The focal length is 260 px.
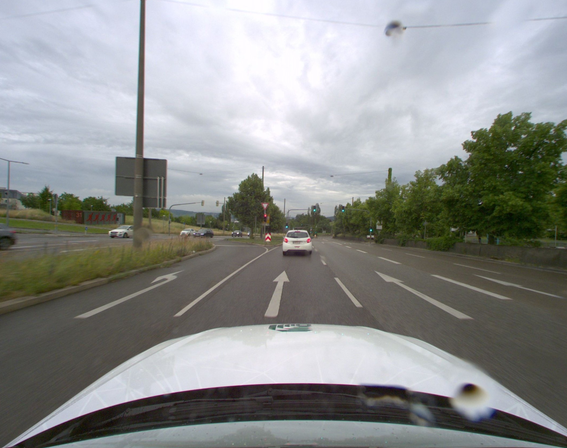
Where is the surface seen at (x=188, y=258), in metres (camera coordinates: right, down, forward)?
(-4.70, 1.71, 13.02)

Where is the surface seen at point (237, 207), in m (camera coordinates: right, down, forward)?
(-6.78, -2.48, 38.67)

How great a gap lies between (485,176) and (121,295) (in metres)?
21.3

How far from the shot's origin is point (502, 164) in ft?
59.3

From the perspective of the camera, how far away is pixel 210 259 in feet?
42.8

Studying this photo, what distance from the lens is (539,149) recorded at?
1619 cm

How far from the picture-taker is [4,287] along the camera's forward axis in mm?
5363

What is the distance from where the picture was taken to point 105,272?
7.75 m

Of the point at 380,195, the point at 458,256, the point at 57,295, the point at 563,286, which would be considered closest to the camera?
the point at 57,295

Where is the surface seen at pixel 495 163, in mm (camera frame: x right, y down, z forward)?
(14652, -4102, 17852)

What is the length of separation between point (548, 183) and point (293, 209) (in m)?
33.9

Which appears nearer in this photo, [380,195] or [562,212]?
[562,212]

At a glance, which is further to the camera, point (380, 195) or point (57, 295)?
point (380, 195)

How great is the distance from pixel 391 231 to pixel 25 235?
36.9 meters

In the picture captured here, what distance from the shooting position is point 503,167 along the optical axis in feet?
56.5

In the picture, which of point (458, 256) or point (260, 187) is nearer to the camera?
point (458, 256)

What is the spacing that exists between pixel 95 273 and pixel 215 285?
3.56m

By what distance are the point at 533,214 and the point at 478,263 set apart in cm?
581

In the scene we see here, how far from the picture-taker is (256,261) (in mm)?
11977

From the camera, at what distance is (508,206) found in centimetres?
1502

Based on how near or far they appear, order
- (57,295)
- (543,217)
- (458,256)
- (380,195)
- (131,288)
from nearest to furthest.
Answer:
(57,295) → (131,288) → (543,217) → (458,256) → (380,195)

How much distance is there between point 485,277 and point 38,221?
64.8m

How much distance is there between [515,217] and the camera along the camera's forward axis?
15925 mm
